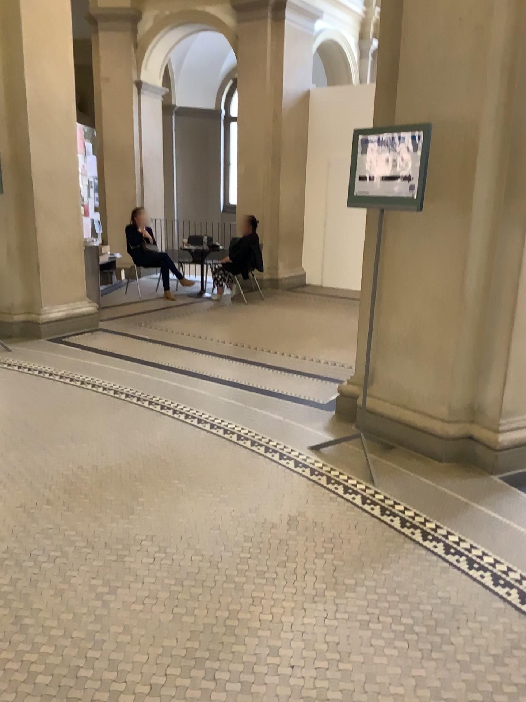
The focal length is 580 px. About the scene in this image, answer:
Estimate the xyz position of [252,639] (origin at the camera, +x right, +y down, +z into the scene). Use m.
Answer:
(-0.04, 0.99, 1.99)

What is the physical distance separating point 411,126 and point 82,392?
290cm

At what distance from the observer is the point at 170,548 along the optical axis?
248 cm

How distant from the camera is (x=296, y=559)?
244 cm

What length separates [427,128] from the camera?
3.06 metres

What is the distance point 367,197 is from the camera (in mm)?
3029

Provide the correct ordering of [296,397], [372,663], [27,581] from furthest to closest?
1. [296,397]
2. [27,581]
3. [372,663]

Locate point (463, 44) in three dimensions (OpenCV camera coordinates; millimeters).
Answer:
(1030, -1579, 3025)

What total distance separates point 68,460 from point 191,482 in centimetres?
74

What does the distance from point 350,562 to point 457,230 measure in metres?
1.86

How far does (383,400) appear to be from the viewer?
3734 mm

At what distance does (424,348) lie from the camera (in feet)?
11.4

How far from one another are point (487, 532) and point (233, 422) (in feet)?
5.81

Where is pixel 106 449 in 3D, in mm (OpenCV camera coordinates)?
(-919, 588, 3412)

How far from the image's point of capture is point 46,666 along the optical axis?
6.11ft

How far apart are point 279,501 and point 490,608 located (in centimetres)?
108

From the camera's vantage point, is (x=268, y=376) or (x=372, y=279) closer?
(x=372, y=279)

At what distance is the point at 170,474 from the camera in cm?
315

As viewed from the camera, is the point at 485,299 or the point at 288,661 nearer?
the point at 288,661

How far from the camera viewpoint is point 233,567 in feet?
7.79

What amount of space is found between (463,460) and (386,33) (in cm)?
248

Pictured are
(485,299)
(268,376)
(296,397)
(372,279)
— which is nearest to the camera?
(485,299)

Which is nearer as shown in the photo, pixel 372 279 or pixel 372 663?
pixel 372 663
